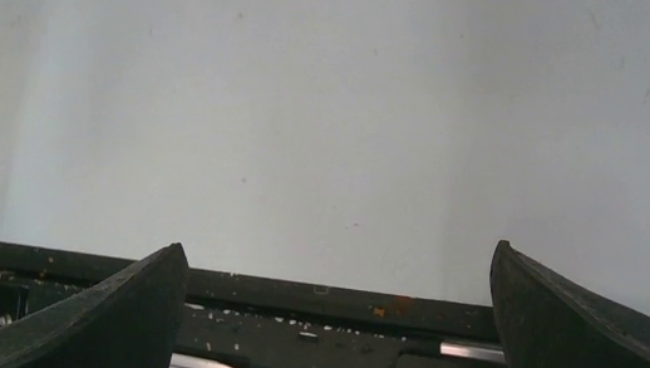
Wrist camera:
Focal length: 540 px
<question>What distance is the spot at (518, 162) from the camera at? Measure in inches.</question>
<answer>16.9</answer>
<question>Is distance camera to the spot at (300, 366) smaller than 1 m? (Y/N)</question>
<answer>Y.</answer>
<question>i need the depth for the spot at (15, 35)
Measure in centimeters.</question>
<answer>63.7</answer>
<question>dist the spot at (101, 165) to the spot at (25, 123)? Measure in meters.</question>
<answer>0.120</answer>
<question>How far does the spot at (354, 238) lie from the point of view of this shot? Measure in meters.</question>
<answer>0.471</answer>
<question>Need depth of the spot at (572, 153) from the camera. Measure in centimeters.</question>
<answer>41.6</answer>
